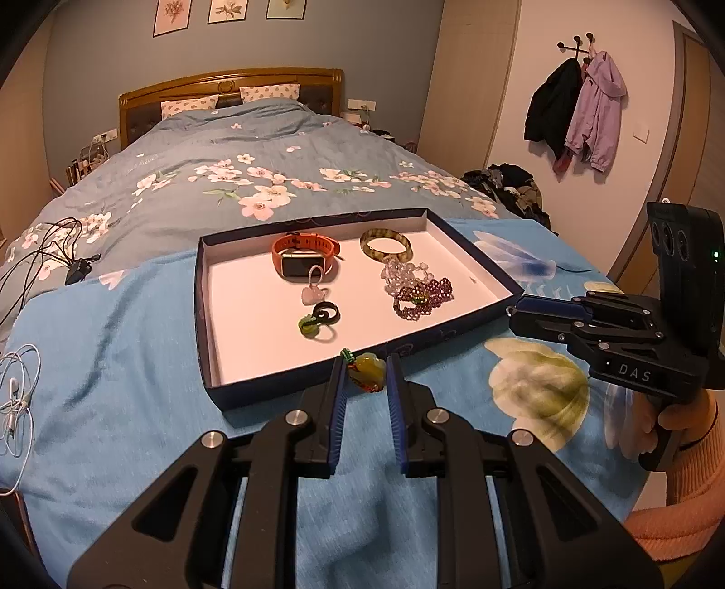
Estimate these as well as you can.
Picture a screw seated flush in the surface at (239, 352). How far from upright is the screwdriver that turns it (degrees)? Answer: approximately 0 degrees
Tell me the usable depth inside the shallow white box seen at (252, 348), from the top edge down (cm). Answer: approximately 2.8 centimeters
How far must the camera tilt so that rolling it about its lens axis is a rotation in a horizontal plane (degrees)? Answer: approximately 48 degrees
